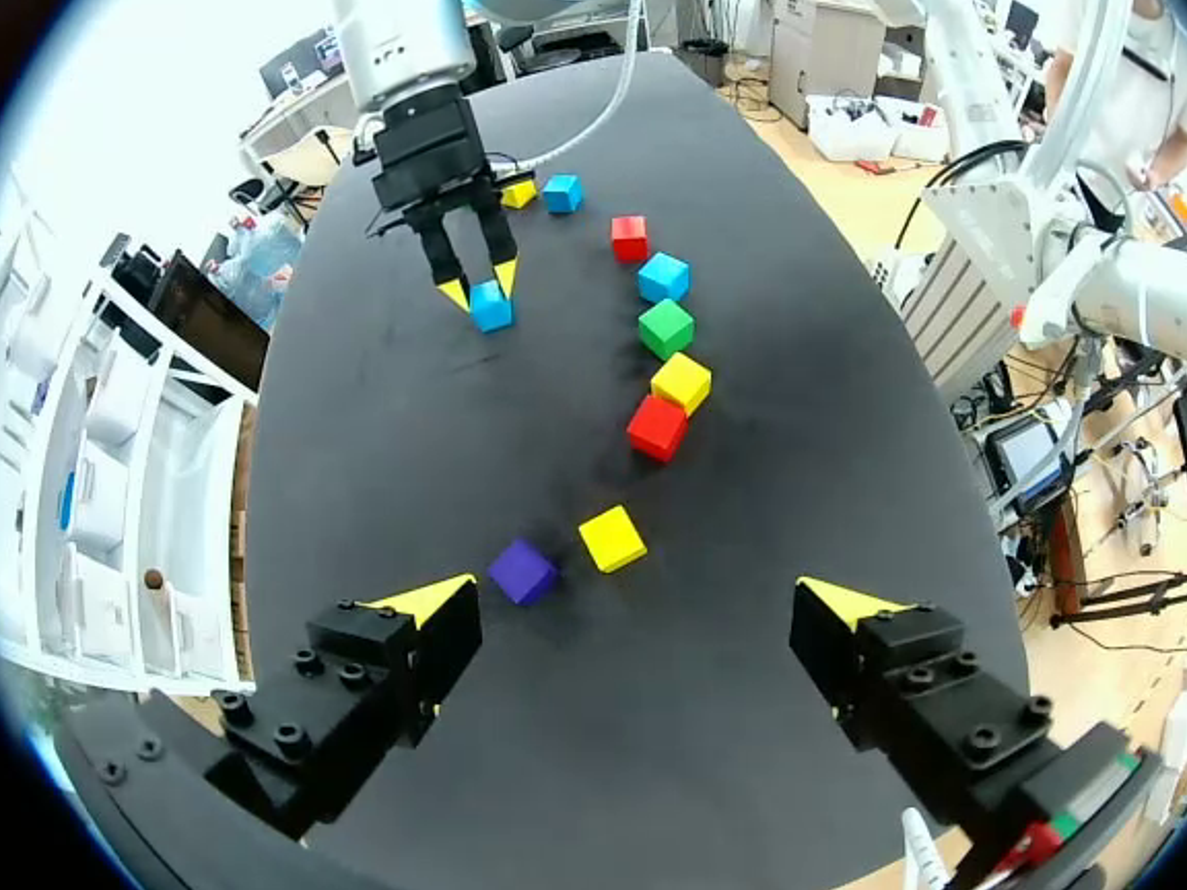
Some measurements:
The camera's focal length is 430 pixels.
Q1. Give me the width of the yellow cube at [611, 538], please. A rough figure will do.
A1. Around 3 cm

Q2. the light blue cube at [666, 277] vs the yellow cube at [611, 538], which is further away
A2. The light blue cube

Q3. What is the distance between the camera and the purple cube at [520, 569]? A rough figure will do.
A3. Around 25 cm

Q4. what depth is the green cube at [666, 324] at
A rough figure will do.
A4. Around 31 cm

